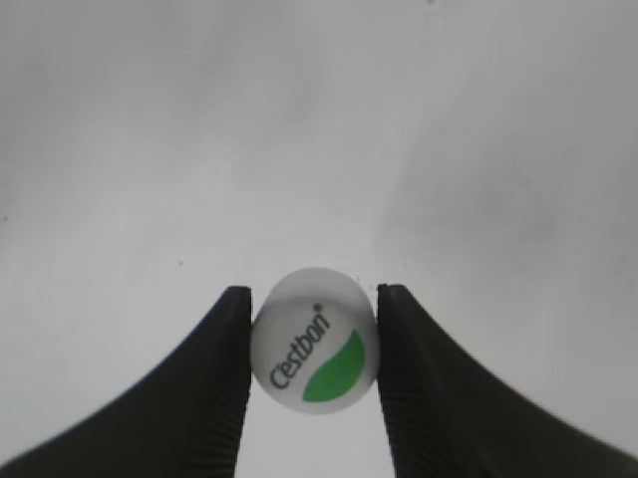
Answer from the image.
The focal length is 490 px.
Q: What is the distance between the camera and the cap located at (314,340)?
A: The cap located at (314,340) sits about 10.6 cm away.
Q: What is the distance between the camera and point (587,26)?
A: Point (587,26) sits about 15.7 cm away.
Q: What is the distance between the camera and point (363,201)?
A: Point (363,201) sits about 16.8 cm away.
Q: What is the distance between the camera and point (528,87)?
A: Point (528,87) sits about 16.1 cm away.
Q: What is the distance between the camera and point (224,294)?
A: Point (224,294) sits about 11.0 cm away.
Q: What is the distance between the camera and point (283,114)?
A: Point (283,114) sits about 16.1 cm away.
